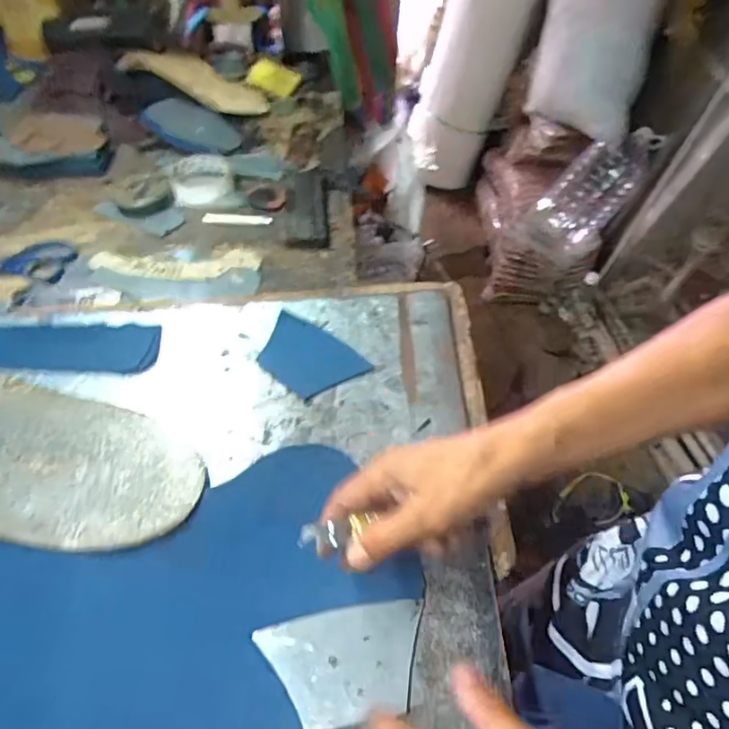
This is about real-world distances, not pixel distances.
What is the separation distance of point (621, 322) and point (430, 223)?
74.4 centimetres

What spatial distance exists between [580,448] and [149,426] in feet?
1.232

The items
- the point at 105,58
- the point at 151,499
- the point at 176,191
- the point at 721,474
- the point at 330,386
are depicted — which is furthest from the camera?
the point at 105,58

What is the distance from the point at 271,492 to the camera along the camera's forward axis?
18.70 inches

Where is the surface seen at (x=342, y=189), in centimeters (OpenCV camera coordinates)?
(-3.2, -25.3, 81.6)

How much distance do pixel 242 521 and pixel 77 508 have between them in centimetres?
13.9

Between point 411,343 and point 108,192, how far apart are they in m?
0.528

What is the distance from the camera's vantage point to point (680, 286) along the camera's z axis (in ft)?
5.613

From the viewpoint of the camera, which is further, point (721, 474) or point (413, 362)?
point (413, 362)

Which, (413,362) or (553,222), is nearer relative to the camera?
(413,362)

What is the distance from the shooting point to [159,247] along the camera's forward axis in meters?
0.738

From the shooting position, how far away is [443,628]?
41.9cm

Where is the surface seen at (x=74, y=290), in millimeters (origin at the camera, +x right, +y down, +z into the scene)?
(-341, -87, 665)

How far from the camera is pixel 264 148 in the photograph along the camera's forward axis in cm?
91.1

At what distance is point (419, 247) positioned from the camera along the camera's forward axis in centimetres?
105.5

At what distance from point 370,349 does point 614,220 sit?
1418 millimetres

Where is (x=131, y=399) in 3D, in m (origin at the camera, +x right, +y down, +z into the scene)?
(-0.226, 0.034, 0.546)

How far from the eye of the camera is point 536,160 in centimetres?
189.8

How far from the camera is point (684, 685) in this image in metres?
0.282

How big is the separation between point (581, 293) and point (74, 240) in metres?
1.400

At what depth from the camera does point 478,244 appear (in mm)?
2052

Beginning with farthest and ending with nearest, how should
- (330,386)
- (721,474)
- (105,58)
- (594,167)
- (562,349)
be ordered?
(562,349) → (594,167) → (105,58) → (330,386) → (721,474)
